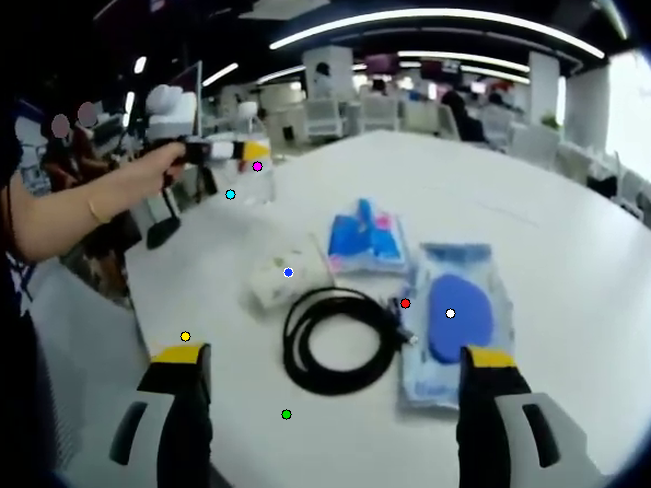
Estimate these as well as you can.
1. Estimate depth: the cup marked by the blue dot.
228 mm, roughly.
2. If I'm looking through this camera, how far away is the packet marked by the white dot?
That's 206 mm.
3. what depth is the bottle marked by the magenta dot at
I'd say 329 mm.
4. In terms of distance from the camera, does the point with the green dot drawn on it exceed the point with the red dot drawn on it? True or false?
false
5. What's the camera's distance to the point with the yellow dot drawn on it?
The camera is 230 mm from the point with the yellow dot drawn on it.
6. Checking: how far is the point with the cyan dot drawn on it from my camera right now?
564 mm or so.
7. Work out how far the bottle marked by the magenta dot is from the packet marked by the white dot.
Around 322 mm, point to point.
